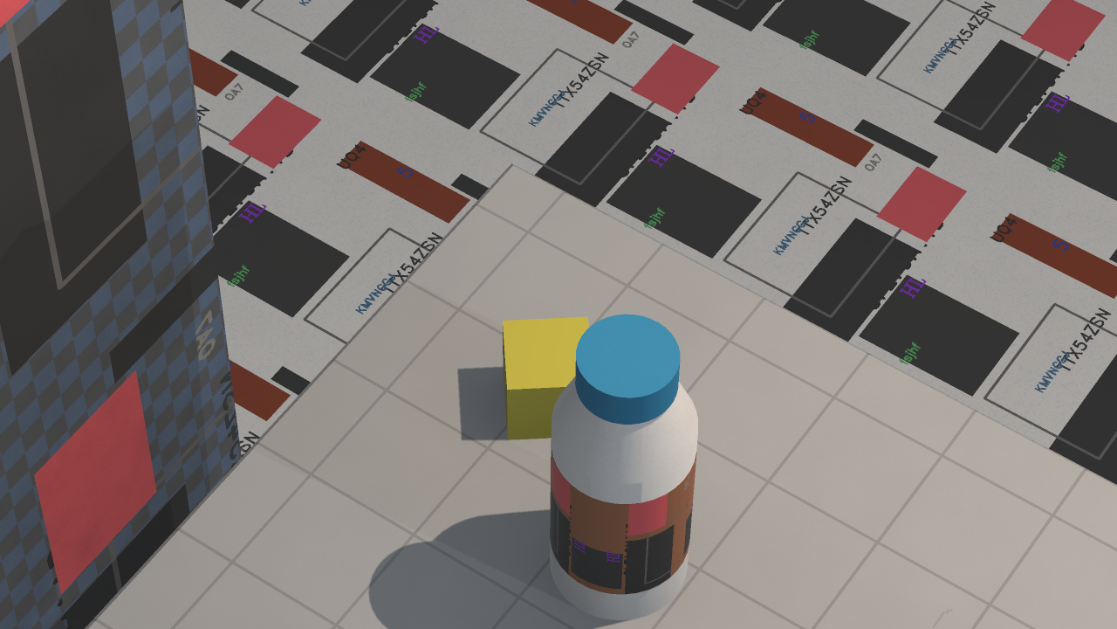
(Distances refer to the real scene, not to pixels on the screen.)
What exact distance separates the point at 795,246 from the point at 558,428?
134.6cm

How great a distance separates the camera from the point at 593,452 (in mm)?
877

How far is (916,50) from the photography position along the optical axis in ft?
7.68

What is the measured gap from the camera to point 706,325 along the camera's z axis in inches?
39.75

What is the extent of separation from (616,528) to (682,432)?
39mm

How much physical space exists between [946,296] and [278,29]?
562 millimetres

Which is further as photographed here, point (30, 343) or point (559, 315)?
point (30, 343)

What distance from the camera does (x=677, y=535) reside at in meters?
0.92

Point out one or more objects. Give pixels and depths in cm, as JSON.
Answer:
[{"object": "bottle", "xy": [622, 472], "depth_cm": 87.8}]

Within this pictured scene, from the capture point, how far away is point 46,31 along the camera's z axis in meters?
1.06

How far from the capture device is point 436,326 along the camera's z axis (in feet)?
3.31

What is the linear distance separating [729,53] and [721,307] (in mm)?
1339

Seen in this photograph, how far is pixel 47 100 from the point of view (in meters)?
1.08

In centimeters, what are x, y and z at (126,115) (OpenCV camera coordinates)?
(-16.2, -7.5, 113.4)

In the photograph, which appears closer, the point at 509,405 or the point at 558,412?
the point at 558,412

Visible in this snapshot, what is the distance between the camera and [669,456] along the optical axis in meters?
0.88

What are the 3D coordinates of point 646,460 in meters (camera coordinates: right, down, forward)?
(0.025, 0.042, 0.877)

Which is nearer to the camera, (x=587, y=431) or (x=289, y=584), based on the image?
(x=587, y=431)
